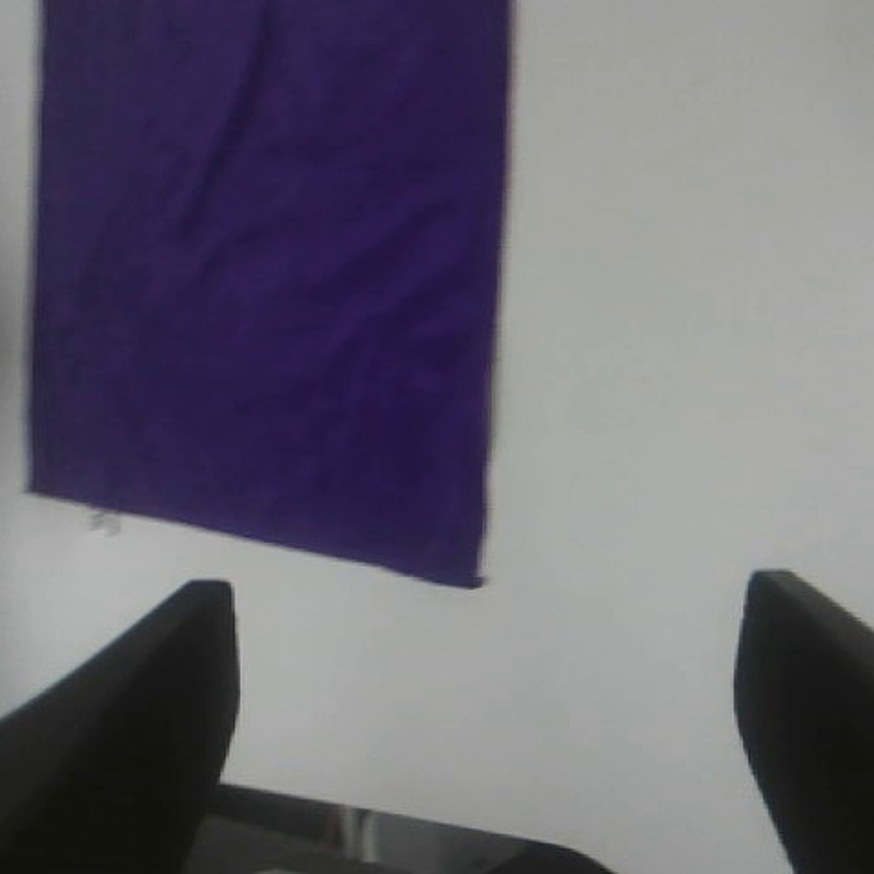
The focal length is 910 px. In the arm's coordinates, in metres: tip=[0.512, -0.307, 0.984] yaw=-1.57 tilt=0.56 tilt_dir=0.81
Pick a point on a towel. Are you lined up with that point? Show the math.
Towel: at (266, 274)
Spot straight below the gripper: (731, 497)
Gap right in the picture: about -0.212 m
Gap up in the picture: about 0.095 m
Picture right, in the arm's axes = (cos(yaw), sin(yaw)) = (cos(-1.57), sin(-1.57)) = (0.001, -1.000)
Picture up, in the arm's axes = (-sin(yaw), cos(yaw)) = (1.000, 0.001)
Move = gap right * picture right + gap up * picture up = -0.212 * (0.001, -1.000) + 0.095 * (1.000, 0.001) = (0.095, 0.212) m
Target = tip + move = (0.512, -0.307) + (0.095, 0.212) = (0.607, -0.095) m
Length of the move = sqrt(0.095^2 + 0.212^2) = 0.232 m
Lined up (within 0.02 m)? 0.232 >= 0.02, so no
